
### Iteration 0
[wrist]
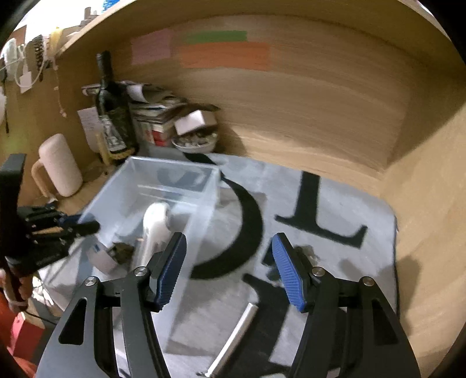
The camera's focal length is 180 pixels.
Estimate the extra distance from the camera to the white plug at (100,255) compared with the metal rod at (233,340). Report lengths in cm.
3.9
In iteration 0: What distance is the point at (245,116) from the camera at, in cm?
38.5
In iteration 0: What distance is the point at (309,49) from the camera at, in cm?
23.3

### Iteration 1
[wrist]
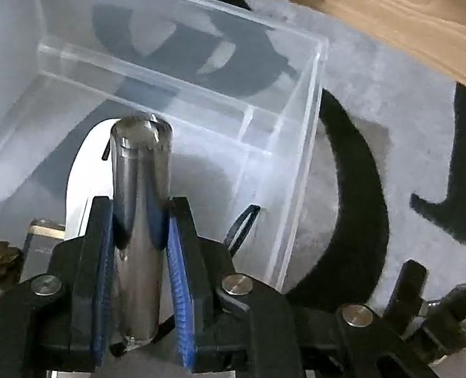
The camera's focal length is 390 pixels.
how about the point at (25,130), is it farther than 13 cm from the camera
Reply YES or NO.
YES

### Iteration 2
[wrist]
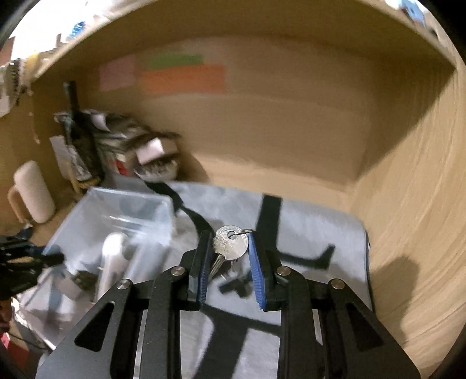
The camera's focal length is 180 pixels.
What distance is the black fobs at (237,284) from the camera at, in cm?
22.3
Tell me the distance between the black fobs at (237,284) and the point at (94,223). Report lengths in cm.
27.0
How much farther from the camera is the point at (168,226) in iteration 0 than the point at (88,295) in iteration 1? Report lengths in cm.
15.8

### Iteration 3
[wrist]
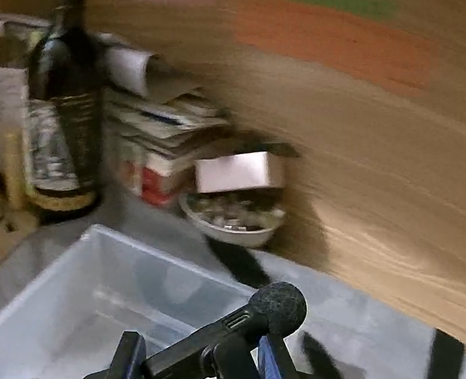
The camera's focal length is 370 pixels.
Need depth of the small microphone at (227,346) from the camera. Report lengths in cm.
11.0

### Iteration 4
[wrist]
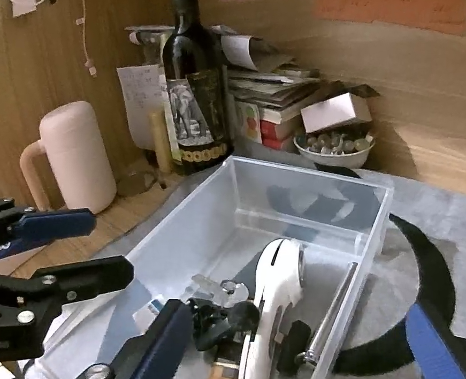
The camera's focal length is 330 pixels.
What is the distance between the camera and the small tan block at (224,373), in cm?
20.3
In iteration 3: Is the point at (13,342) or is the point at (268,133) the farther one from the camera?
point at (268,133)
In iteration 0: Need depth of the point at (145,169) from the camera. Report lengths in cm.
28.7
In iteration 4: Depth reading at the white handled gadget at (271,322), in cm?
21.4
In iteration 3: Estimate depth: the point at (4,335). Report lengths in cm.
17.3
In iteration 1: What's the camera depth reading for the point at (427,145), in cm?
26.0
